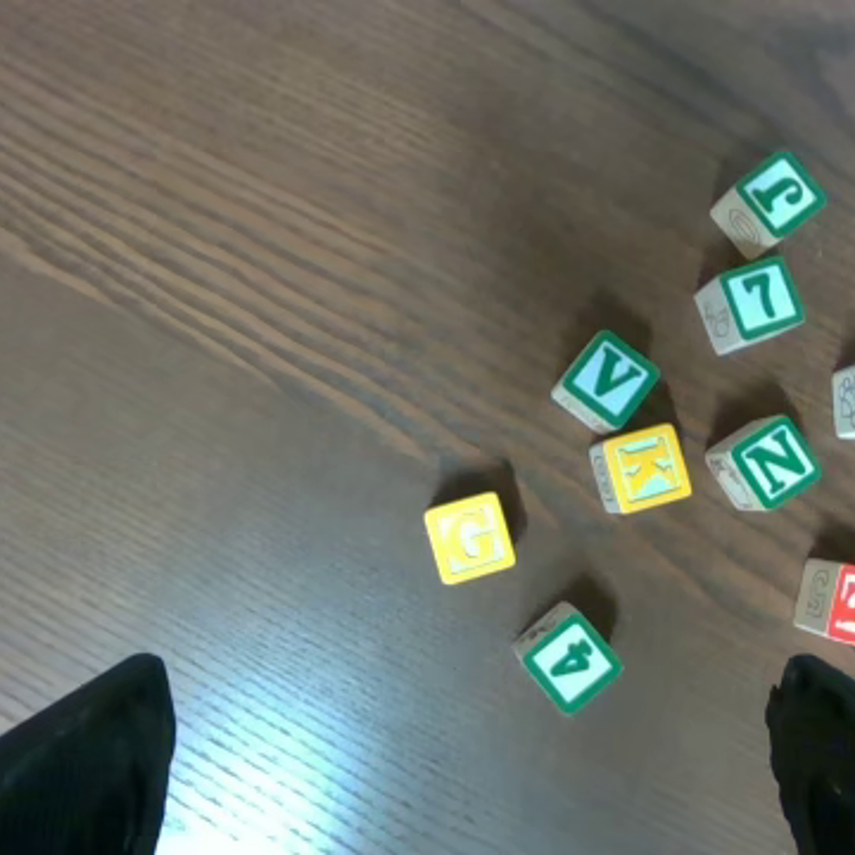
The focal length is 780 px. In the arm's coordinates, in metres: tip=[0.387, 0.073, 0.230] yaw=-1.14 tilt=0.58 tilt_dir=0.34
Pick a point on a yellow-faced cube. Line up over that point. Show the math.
Yellow-faced cube: at (469, 537)
Spot straight below the gripper: (428, 572)
Error right in the image ≈ 0.015 m
Error up in the image ≈ 0.016 m
Image right, in the arm's axes = (cos(yaw), sin(yaw)) = (cos(-1.14), sin(-1.14)) = (0.418, -0.909)
Image up, in the arm's axes = (-sin(yaw), cos(yaw)) = (0.909, 0.418)
Move = error right × image right + error up × image up = 0.015 × (0.418, -0.909) + 0.016 × (0.909, 0.418) = (0.021, -0.007) m
New position = tip + move = (0.387, 0.073) + (0.021, -0.007) = (0.408, 0.066) m
Distance to move = √(0.021² + (-0.007)²) = 0.022 m
Lined up already (within 0.02 m)? 0.022 ≥ 0.02, so no
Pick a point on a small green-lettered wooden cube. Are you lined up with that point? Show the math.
Small green-lettered wooden cube: at (749, 300)
Spot straight below the gripper: (428, 572)
Error right in the image ≈ 0.129 m
Error up in the image ≈ 0.113 m
Image right, in the arm's axes = (cos(yaw), sin(yaw)) = (cos(-1.14), sin(-1.14)) = (0.418, -0.909)
Image up, in the arm's axes = (-sin(yaw), cos(yaw)) = (0.909, 0.418)
Move = error right × image right + error up × image up = 0.129 × (0.418, -0.909) + 0.113 × (0.909, 0.418) = (0.157, -0.070) m
New position = tip + move = (0.387, 0.073) + (0.157, -0.070) = (0.544, 0.003) m
Distance to move = √(0.157² + (-0.070)²) = 0.172 m
Lined up (within 0.02 m)? 0.172 ≥ 0.02, so no
